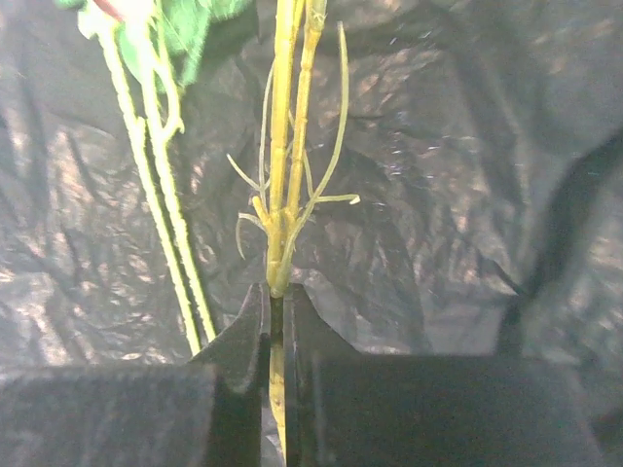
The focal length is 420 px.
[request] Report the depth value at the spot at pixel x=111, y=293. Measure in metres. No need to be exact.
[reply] 0.25 metres
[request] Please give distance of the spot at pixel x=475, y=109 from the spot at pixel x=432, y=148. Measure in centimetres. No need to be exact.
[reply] 2 centimetres
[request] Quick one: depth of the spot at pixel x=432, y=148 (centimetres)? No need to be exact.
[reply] 19 centimetres
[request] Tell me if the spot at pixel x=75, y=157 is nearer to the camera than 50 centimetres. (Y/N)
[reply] Y
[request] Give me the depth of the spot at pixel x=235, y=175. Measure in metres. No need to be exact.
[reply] 0.21 metres
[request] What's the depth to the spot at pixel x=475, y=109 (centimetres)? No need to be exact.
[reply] 18 centimetres
